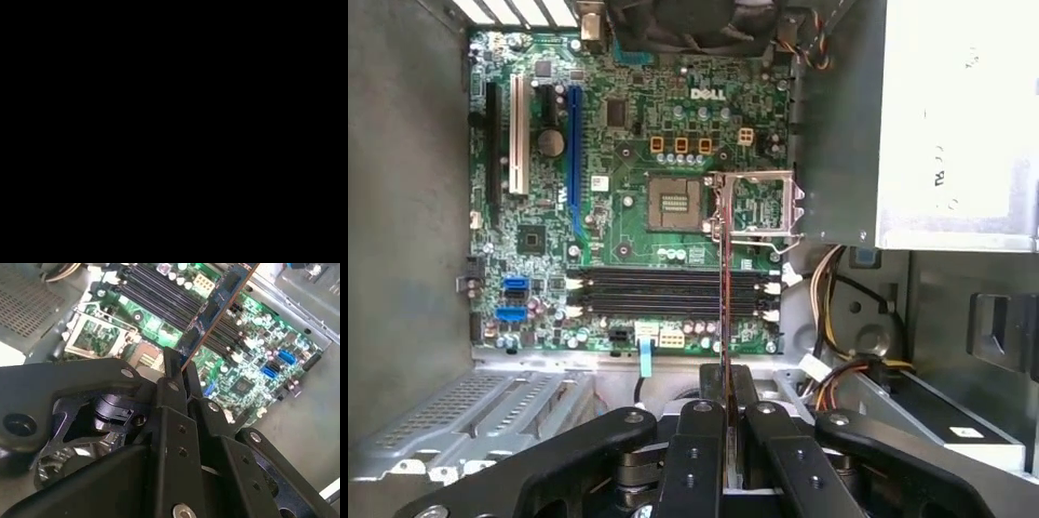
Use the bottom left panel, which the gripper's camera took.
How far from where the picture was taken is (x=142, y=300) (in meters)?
0.304

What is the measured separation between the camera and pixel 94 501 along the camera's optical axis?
0.215 feet

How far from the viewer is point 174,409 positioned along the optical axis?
104mm

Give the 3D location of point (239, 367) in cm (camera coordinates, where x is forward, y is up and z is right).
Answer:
(35.1, 2.7, 7.9)

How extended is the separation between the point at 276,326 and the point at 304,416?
0.100 m

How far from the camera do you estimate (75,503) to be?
0.205ft

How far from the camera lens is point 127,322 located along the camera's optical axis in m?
0.321

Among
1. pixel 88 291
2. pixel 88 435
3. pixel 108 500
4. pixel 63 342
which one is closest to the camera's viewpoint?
pixel 108 500

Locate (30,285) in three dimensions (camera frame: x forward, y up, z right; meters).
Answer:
(0.261, 0.092, -0.122)

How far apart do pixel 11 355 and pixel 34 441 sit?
141 millimetres

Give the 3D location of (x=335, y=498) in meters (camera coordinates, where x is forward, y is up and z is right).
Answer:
(0.238, -0.082, 0.125)

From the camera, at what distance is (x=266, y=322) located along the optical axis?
32.2 centimetres

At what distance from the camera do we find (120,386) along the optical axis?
10.8cm

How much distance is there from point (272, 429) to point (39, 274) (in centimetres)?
30.1

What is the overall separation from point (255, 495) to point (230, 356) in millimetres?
261

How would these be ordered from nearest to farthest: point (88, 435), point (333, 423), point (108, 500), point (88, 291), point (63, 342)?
point (108, 500)
point (88, 435)
point (333, 423)
point (88, 291)
point (63, 342)

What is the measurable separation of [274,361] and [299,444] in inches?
3.65

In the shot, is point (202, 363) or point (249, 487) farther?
point (202, 363)

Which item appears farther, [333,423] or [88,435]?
[333,423]

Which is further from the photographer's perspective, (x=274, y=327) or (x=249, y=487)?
(x=274, y=327)

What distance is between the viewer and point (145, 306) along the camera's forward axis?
0.307 meters

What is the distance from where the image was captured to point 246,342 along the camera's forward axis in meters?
0.317
